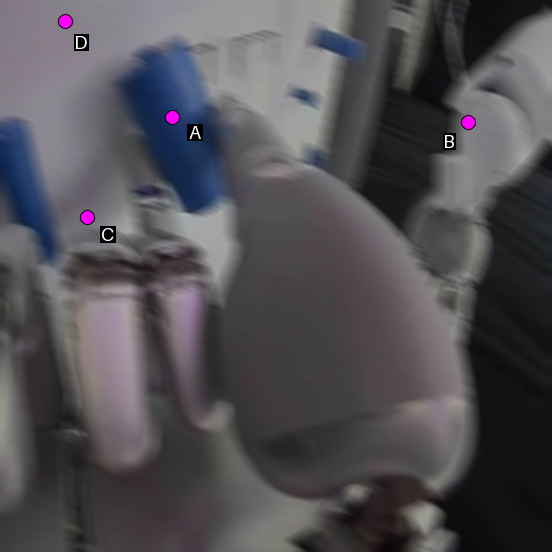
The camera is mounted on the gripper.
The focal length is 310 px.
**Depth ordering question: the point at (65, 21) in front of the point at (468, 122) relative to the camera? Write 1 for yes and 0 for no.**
1

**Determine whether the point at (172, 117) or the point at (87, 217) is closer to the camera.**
point at (172, 117)

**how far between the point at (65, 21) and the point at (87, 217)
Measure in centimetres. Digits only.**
7.6

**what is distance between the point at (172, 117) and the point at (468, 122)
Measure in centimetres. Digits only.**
33.7

